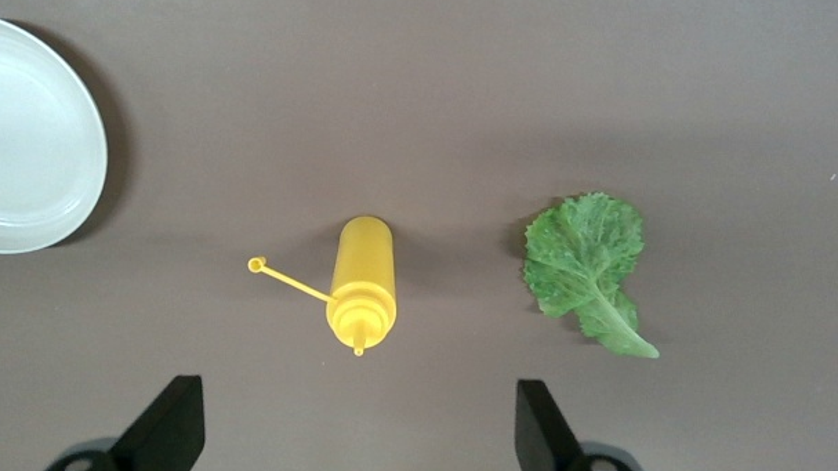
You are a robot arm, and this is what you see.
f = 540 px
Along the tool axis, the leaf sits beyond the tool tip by 311mm.
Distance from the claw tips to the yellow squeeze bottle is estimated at 184mm.
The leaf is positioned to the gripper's right.
